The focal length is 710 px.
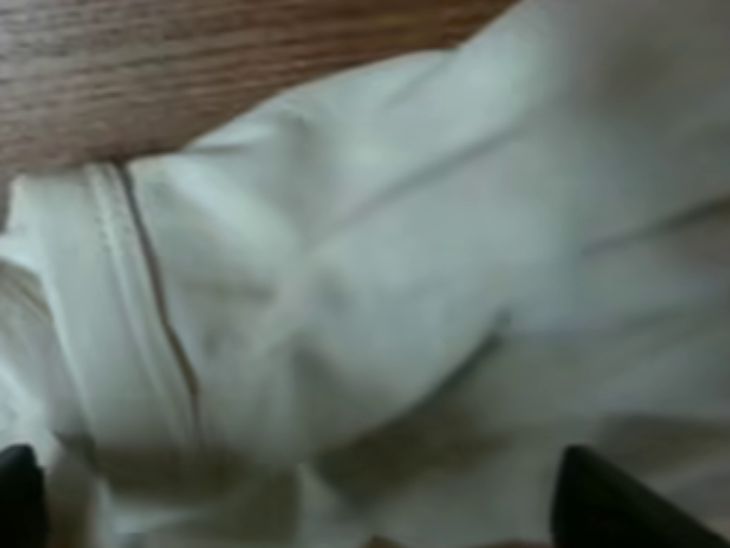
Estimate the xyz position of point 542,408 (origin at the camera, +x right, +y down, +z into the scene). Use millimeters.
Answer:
(32, 25, 135)

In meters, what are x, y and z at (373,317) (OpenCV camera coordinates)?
(0.001, 0.007, 0.120)

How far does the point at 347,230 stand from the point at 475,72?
3.2 cm

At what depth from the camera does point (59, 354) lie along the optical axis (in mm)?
114

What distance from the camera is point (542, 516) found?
147 millimetres

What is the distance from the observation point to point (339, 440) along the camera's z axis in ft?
0.420

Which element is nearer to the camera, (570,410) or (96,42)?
(96,42)

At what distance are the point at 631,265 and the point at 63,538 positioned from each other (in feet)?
0.345

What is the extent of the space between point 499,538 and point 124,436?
0.256 ft

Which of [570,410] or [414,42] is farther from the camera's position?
[570,410]

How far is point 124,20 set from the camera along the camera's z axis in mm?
108

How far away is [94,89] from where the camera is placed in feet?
0.365

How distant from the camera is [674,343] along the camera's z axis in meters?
0.132

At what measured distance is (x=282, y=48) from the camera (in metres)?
0.112

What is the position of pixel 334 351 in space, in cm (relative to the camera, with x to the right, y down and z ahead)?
(-0.5, 1.3, 12.1)

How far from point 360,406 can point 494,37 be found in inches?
2.57

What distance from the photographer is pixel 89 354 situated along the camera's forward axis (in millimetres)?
115

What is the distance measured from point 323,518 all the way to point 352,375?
0.032m

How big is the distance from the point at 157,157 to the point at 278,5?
32 millimetres

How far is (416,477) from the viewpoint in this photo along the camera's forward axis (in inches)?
5.40
